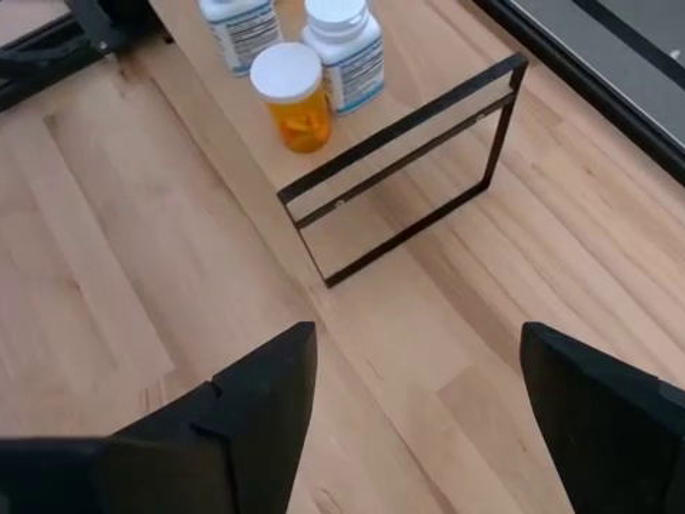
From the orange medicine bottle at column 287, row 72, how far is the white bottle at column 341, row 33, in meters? Around 0.042 meters, point to point.
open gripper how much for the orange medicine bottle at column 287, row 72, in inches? Around 1.5 inches across.
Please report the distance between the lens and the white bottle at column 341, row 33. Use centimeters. 29.2 centimeters, roughly.
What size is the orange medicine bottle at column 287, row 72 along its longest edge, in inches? Approximately 2.9 inches.
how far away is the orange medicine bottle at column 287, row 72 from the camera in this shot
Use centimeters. I'd estimate 29.3 centimeters.
